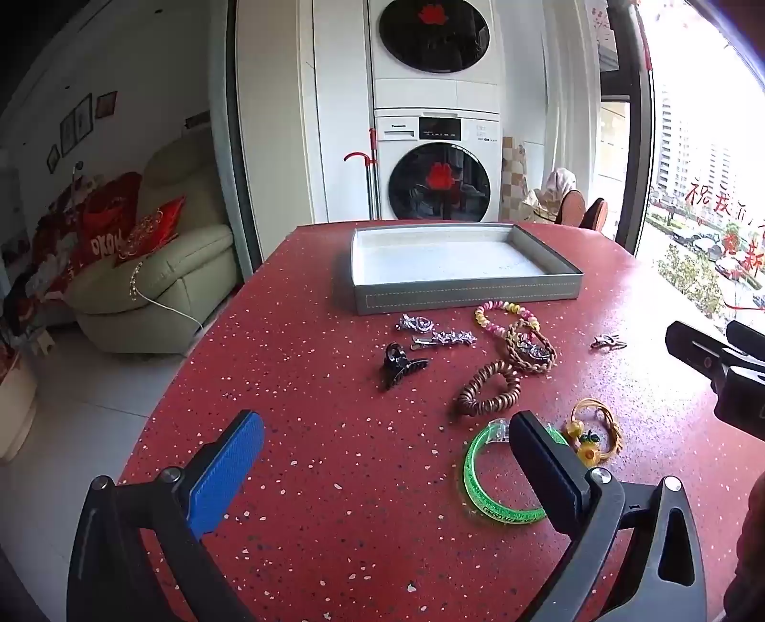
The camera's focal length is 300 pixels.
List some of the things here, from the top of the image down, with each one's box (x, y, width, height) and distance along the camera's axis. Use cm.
- white washing machine: [375, 109, 127, 113]; 120.0 cm
- brown chair: [555, 190, 32, 37]; 88.2 cm
- red pillow: [116, 196, 70, 69]; 101.1 cm
- brown chair: [579, 198, 29, 34]; 88.1 cm
- gray rectangular tray: [351, 223, 232, 92]; 40.3 cm
- colorful beaded bracelet: [475, 301, 65, 38]; 27.1 cm
- silver hair clip: [396, 314, 39, 19]; 28.8 cm
- brown braided bracelet: [506, 319, 51, 54]; 26.0 cm
- silver hair clip: [410, 331, 68, 19]; 26.5 cm
- silver hair clip: [590, 334, 37, 16]; 25.2 cm
- black hair claw clip: [383, 343, 46, 47]; 23.4 cm
- brown braided bracelet: [457, 361, 63, 55]; 20.0 cm
- yellow flower hair tie: [564, 398, 60, 70]; 15.7 cm
- green bangle: [463, 419, 105, 105]; 17.9 cm

